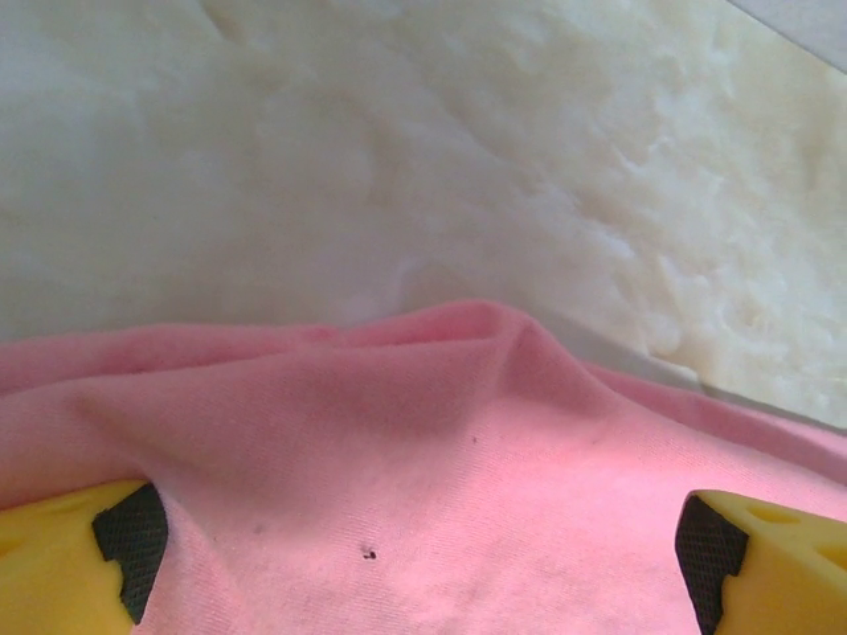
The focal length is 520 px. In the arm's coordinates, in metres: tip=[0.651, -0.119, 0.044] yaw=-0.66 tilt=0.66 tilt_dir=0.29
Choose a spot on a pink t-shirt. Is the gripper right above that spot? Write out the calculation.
Pink t-shirt: pixel (437, 450)
Spot straight below the gripper: (388, 492)
Error right in the picture ≈ 0.010 m
Error up in the picture ≈ 0.008 m
Picture right, in the arm's axes = (cos(yaw), sin(yaw)) = (cos(-0.66), sin(-0.66)) = (0.790, -0.613)
Picture up, in the arm's axes = (-sin(yaw), cos(yaw)) = (0.613, 0.790)
Move = error right · picture right + error up · picture up = 0.010 · (0.790, -0.613) + 0.008 · (0.613, 0.790) = (0.013, 0.000) m
Goal = tip + move = (0.651, -0.119) + (0.013, 0.000) = (0.664, -0.119) m
Distance to move = √(0.013² + 0.000²) = 0.013 m
Lined up (within 0.02 m)? 0.013 < 0.02, so yes
